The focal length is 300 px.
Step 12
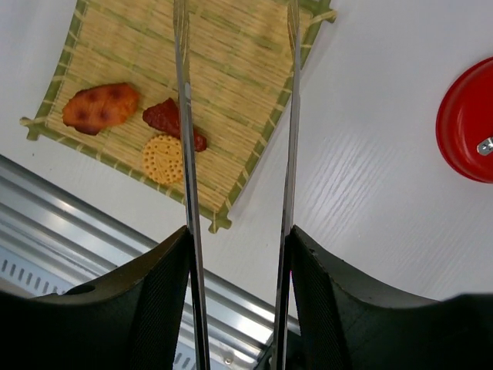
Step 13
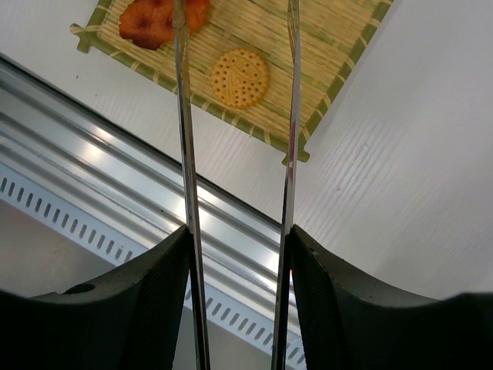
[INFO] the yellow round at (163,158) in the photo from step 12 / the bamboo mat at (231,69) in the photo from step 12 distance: 0.103 m
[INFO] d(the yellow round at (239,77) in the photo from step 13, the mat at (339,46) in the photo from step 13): 0.084 m
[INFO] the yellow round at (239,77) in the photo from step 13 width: 0.049 m
